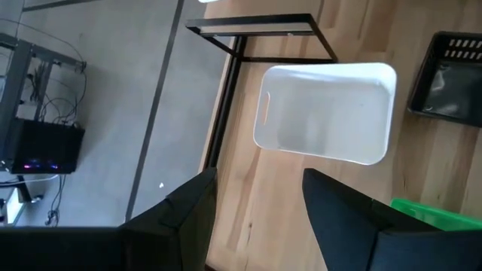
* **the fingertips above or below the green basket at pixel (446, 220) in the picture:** Above.
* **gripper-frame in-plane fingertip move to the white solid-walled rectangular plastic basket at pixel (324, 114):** Right: 13.3 cm, down: 5.3 cm.
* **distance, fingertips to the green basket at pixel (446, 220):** 33.5 cm.
